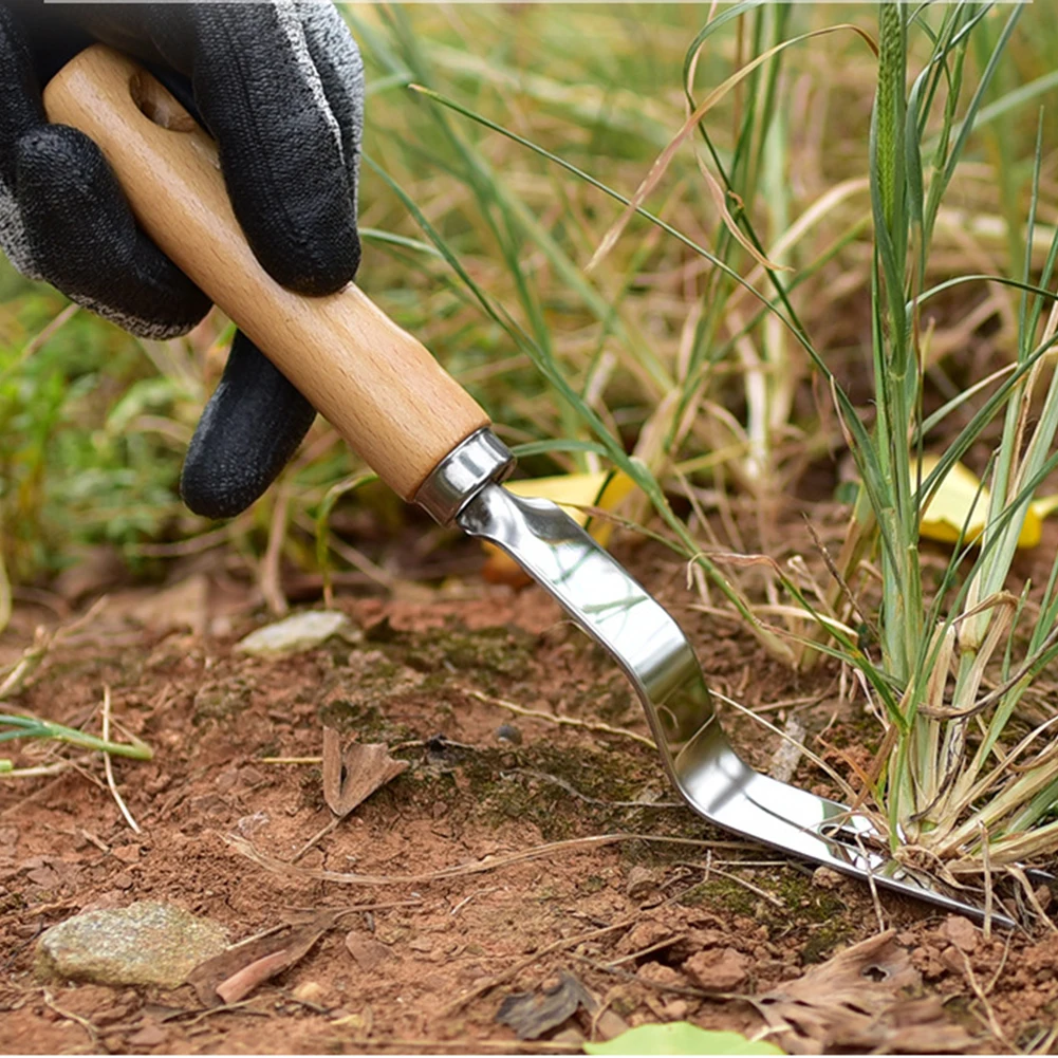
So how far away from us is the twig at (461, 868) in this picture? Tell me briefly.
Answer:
It's 402 mm away.
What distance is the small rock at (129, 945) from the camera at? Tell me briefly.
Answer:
Maybe 386 mm.
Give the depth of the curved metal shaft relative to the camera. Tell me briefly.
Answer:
Depth: 410 mm.
